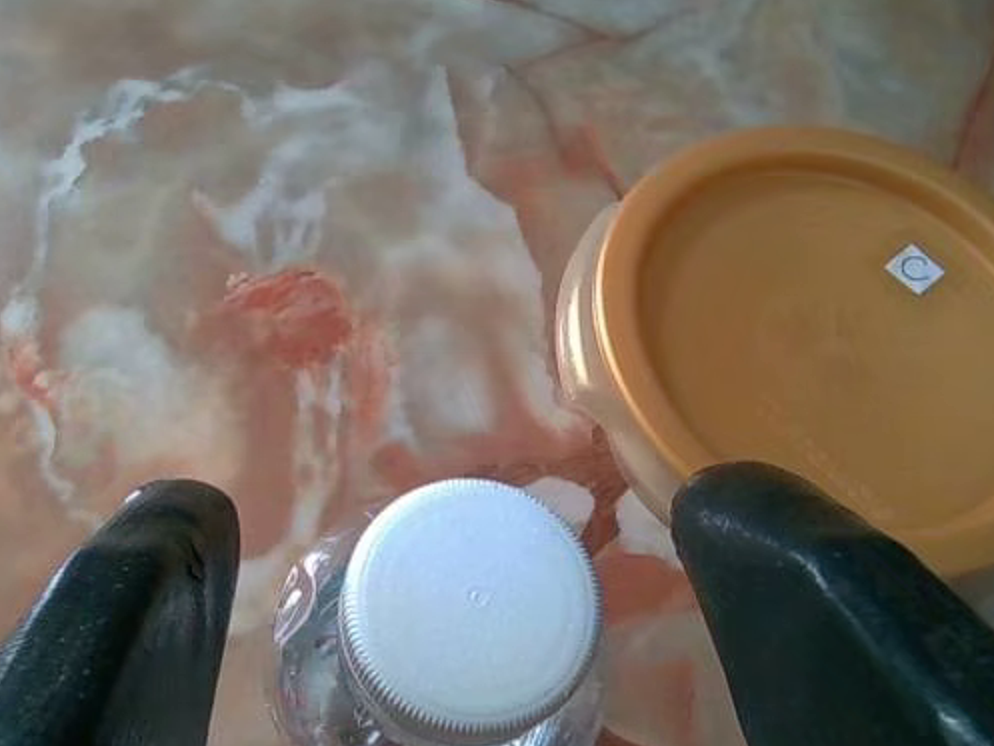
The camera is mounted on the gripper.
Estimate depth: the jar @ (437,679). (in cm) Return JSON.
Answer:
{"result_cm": 8.4}
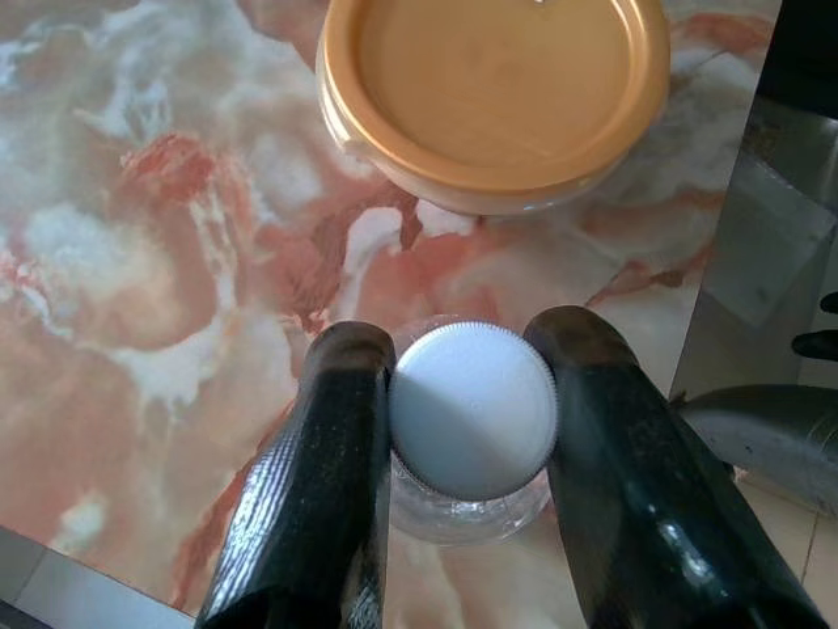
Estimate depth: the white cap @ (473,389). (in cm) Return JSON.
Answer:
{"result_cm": 8.2}
